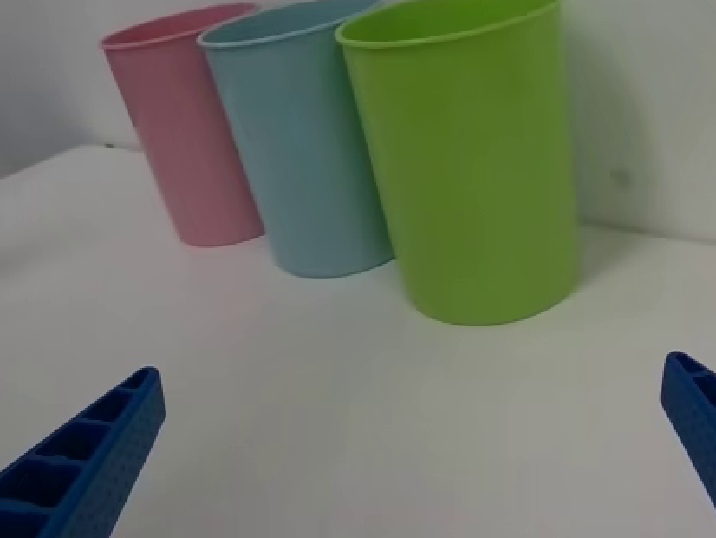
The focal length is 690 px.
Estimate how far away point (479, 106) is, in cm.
43.7
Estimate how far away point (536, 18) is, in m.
0.428
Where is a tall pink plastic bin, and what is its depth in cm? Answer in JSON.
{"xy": [163, 80], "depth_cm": 63.6}
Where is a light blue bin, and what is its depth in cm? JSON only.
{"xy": [286, 96], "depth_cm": 53.8}
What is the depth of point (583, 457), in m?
0.387
